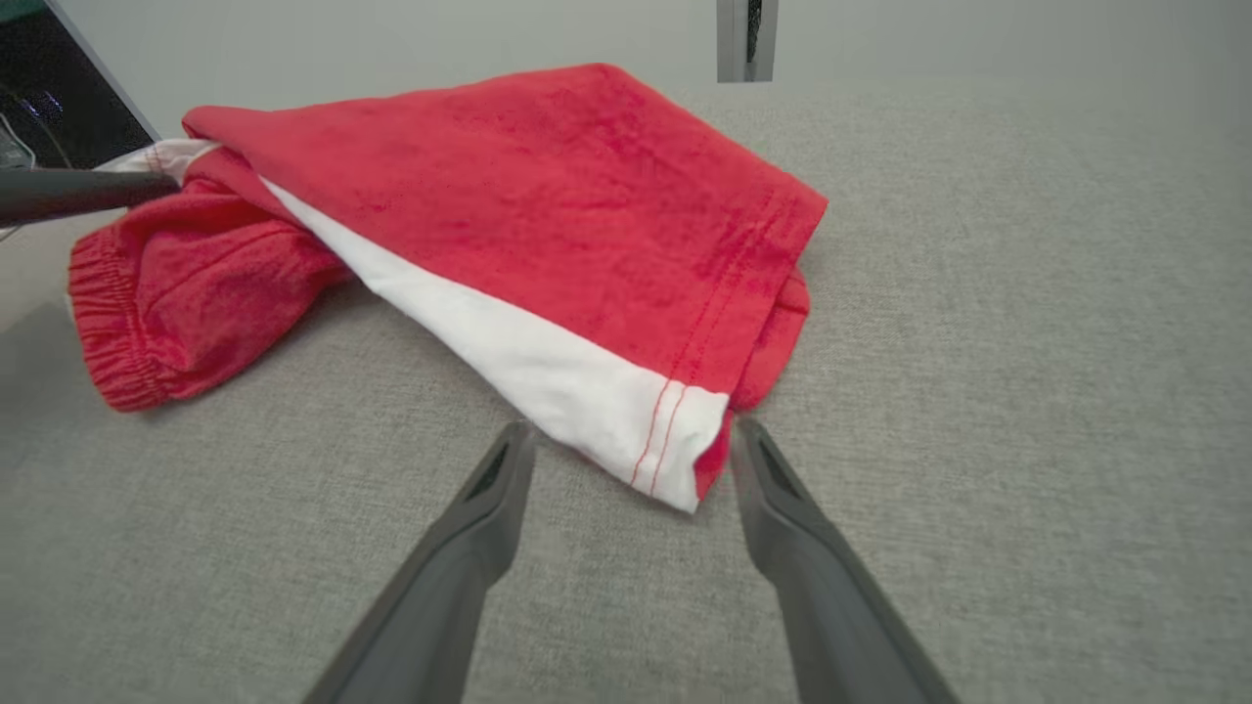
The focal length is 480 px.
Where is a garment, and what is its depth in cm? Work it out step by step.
Location: (536, 206)
Edges: (156, 200), (805, 316)
Size in the image = sqrt((805 - 156)**2 + (316 - 200)**2) = 659 px
Real size ~ 22.1 cm
Depth = focal length * real size / size in the image = 480 * 22.1 / 659 = 16.1 cm
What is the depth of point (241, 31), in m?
0.644
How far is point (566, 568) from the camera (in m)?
0.122
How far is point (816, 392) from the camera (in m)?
0.140
